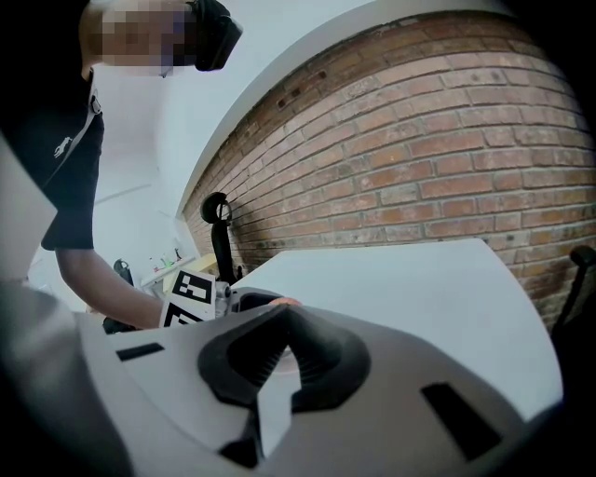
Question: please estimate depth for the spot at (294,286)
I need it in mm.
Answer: 396 millimeters

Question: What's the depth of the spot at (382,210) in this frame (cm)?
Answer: 39.2 centimeters

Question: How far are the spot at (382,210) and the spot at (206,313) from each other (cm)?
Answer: 48.3 centimeters

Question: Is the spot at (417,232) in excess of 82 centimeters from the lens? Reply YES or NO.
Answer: NO

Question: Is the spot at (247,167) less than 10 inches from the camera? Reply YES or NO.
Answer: NO

